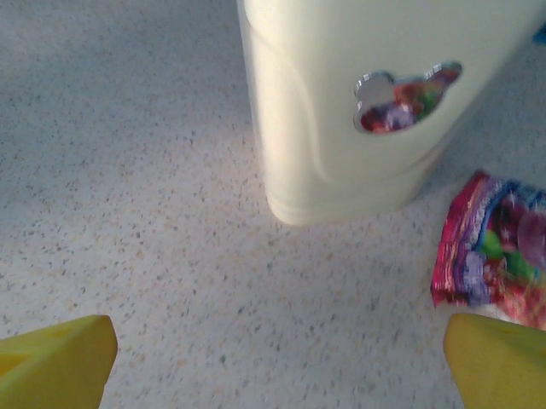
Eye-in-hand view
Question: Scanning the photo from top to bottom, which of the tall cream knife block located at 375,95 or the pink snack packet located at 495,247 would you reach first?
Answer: the tall cream knife block

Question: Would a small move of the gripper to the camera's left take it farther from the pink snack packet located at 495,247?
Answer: yes

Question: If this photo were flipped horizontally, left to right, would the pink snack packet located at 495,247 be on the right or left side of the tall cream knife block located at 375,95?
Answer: left

